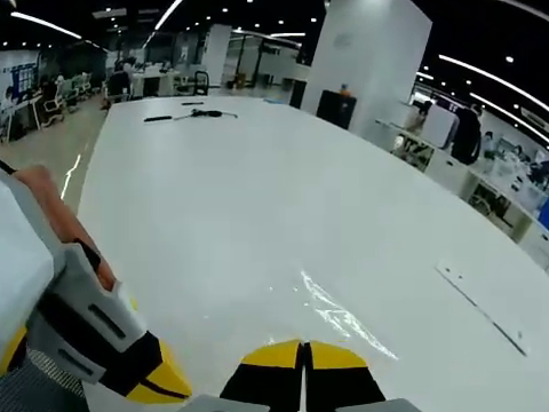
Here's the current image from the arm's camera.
In the real scene, point x=257, y=230 and point x=132, y=322 are separated by twenty-nine centimetres, point to point.
Point x=257, y=230 appears at a camera distance of forty centimetres.
Point x=280, y=200 sits forty-nine centimetres from the camera.
By my estimate, point x=400, y=293 is thirty-two centimetres from the camera.
